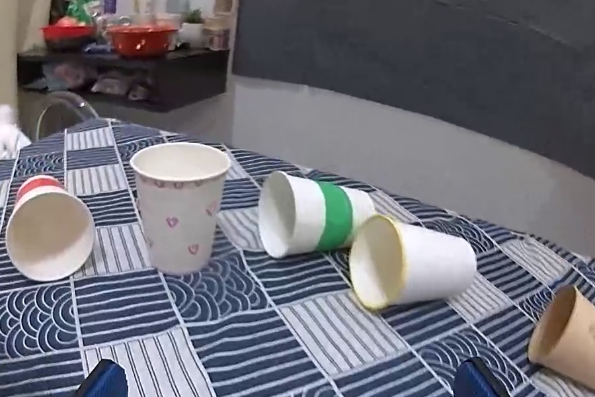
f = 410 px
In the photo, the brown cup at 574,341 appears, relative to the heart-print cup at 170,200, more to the right.
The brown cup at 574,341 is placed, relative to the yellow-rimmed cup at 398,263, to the right in this shot.
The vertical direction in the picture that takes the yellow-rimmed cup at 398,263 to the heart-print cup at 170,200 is up.
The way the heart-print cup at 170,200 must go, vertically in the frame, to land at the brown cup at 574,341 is down.
